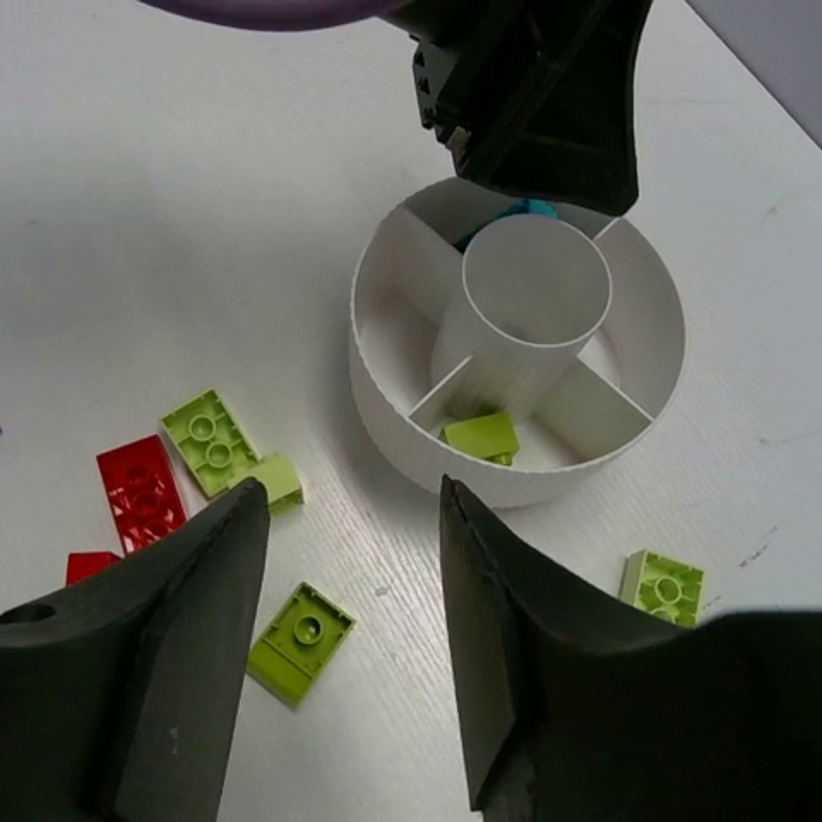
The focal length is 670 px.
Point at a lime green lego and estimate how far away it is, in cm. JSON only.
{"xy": [290, 655], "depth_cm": 30.7}
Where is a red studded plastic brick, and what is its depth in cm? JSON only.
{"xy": [146, 504], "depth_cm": 32.7}
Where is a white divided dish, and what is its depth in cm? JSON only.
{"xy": [553, 324], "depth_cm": 32.2}
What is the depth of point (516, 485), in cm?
28.4
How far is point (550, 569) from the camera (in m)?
0.095
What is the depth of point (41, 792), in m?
0.059
